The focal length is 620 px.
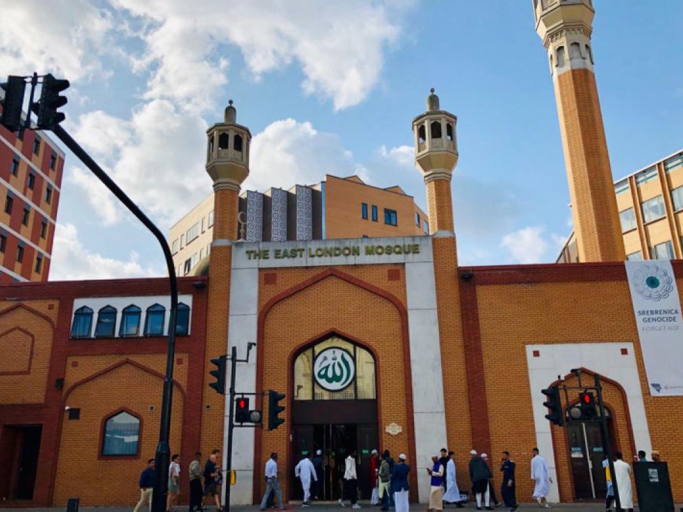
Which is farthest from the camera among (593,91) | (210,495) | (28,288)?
(593,91)

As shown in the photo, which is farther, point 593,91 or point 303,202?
point 303,202

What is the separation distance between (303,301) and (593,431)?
978 centimetres

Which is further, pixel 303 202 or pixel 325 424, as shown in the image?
pixel 303 202

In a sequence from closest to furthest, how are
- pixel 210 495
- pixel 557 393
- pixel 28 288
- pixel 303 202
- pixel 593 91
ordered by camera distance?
pixel 557 393, pixel 210 495, pixel 28 288, pixel 593 91, pixel 303 202

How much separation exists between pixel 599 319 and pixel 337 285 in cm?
833

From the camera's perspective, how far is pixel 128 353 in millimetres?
20452

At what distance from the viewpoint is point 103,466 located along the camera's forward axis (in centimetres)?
1934

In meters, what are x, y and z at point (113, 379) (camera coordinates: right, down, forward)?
(-7.46, 4.03, 20.27)

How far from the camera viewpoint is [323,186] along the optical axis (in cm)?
5073

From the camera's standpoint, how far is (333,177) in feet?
169

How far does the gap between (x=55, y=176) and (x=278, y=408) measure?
38.7 meters

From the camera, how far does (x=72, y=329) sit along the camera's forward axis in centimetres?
2098

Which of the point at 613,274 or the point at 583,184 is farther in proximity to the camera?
the point at 583,184

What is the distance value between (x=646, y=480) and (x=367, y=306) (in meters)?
9.73

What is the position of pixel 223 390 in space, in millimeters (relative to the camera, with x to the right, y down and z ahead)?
(-2552, 2901, 13367)

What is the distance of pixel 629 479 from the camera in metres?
14.3

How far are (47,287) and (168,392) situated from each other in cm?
1136

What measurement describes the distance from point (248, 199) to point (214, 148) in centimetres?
2930

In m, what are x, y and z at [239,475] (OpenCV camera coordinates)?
(-3.13, 6.69, 18.95)

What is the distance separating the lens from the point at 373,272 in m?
20.8

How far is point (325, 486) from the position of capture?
62.5 ft

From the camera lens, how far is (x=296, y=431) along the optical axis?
19.6 meters
